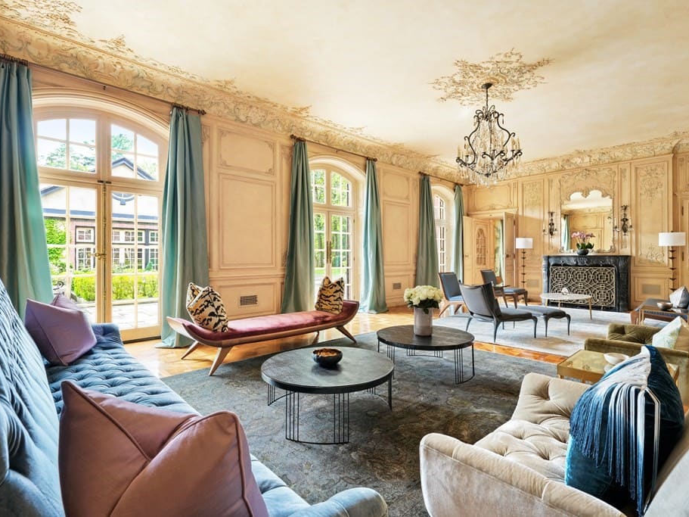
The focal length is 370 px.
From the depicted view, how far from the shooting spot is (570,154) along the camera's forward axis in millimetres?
7202

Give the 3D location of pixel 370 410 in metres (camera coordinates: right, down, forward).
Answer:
(0.18, 1.00, 2.44)

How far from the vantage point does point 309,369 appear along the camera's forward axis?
226 cm

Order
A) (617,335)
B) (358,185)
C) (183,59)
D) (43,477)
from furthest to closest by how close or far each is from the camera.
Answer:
(358,185)
(183,59)
(617,335)
(43,477)

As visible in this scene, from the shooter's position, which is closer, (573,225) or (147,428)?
(147,428)

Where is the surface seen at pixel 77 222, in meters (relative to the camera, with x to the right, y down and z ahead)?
(-2.82, -0.38, 4.02)

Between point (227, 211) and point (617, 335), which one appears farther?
point (227, 211)

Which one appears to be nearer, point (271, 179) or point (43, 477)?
point (43, 477)

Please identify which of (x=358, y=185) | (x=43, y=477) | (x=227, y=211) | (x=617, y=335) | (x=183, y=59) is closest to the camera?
(x=43, y=477)

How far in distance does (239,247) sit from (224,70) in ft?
7.01

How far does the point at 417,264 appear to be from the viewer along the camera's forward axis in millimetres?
7555

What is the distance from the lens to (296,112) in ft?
17.1

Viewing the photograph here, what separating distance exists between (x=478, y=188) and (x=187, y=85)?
680 cm

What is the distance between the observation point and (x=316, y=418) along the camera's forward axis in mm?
2344

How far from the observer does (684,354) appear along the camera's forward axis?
85.2 inches

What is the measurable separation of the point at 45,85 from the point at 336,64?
9.29 feet

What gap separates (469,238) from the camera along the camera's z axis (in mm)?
8540

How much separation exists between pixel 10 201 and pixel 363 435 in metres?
3.68

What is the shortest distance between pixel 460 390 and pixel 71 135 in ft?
15.0

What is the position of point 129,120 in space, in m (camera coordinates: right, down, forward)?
(-2.45, -1.58, 4.34)

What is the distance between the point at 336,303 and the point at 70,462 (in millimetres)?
3778

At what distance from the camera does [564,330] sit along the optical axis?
194 inches

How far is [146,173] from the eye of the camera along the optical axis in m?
4.54
